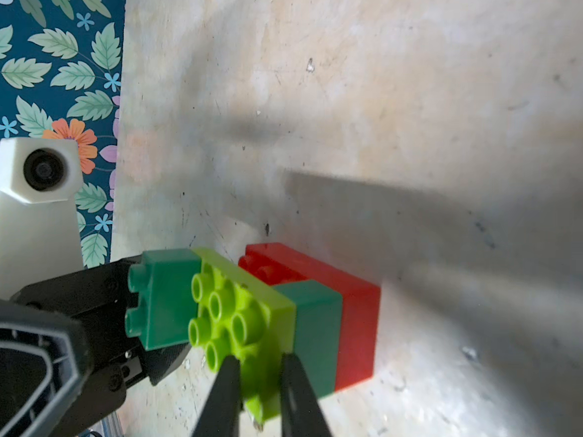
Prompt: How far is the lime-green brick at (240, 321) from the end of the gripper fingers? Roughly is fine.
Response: 2 centimeters

